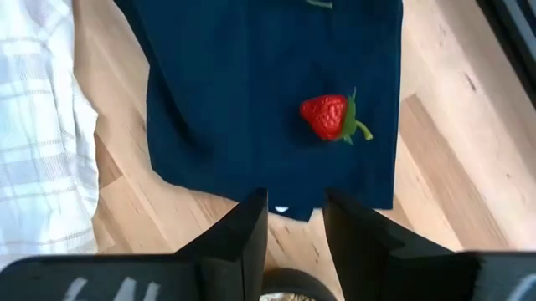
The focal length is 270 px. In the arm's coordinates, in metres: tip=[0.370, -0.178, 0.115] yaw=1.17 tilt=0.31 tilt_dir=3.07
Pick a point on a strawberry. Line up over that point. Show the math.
Strawberry: pixel (328, 109)
Where the gripper would land: (300, 164)
Gap right in the picture ≈ 0.019 m
Gap up in the picture ≈ 0.042 m
Picture right, in the arm's axes = (cos(yaw), sin(yaw)) = (cos(1.17), sin(1.17)) = (0.390, 0.921)
Picture up, in the arm's axes = (-sin(yaw), cos(yaw)) = (-0.921, 0.390)
Move = gap right * picture right + gap up * picture up = 0.019 * (0.390, 0.921) + 0.042 * (-0.921, 0.390) = (-0.031, 0.034) m
Target = tip + move = (0.370, -0.178) + (-0.031, 0.034) = (0.339, -0.144) m
Length of the move = sqrt((-0.031)^2 + 0.034^2) = 0.046 m
Lined up before the move (within 0.02 m)? 0.046 >= 0.02, so no
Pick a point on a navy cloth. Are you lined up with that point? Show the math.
Navy cloth: pixel (248, 55)
Where the gripper would land: (300, 164)
Gap right in the picture ≈ -0.040 m
Gap up in the picture ≈ 0.085 m
Picture right, in the arm's axes = (cos(yaw), sin(yaw)) = (cos(1.17), sin(1.17)) = (0.390, 0.921)
Picture up, in the arm's axes = (-sin(yaw), cos(yaw)) = (-0.921, 0.390)
Move = gap right * picture right + gap up * picture up = -0.040 * (0.390, 0.921) + 0.085 * (-0.921, 0.390) = (-0.094, -0.004) m
Target = tip + move = (0.370, -0.178) + (-0.094, -0.004) = (0.276, -0.182) m
Length of the move = sqrt((-0.094)^2 + (-0.004)^2) = 0.094 m
Lined up (within 0.02 m)? 0.094 >= 0.02, so no
